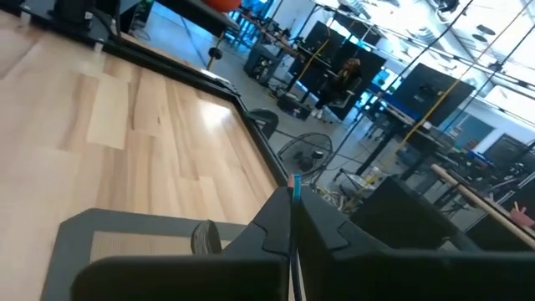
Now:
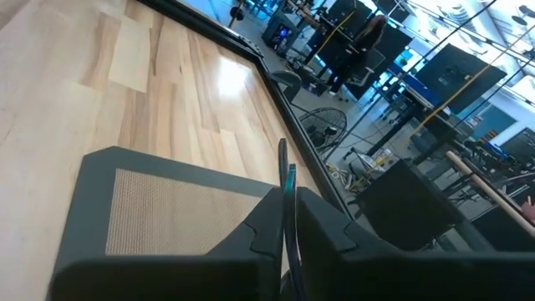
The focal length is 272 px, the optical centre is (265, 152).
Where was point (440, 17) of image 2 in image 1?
[410, 39]
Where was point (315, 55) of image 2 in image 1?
[296, 81]
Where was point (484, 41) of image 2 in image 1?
[452, 57]
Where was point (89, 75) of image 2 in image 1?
[66, 138]
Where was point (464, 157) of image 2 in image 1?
[449, 168]
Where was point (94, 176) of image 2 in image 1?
[71, 243]
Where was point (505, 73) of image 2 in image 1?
[474, 87]
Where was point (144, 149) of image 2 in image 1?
[122, 207]
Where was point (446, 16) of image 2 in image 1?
[415, 37]
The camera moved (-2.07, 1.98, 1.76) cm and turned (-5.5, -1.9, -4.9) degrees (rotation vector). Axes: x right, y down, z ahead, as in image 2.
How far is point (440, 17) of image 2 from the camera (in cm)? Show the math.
In image 1: (410, 39)
Lens distortion: small
Corrected for the turn = (410, 39) rotated by (5.5, 1.9, 4.9) degrees = (440, 19)
Shift in y = 19 - 17 = 2 px, too small to triangulate
Depth ≈ 424.8 cm
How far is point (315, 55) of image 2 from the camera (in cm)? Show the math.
In image 1: (296, 81)
Lens distortion: small
Corrected for the turn = (296, 81) rotated by (5.5, 1.9, 4.9) degrees = (314, 55)
Shift in x = 314 - 315 = -1 px, too small to triangulate
Depth ≈ 455.4 cm
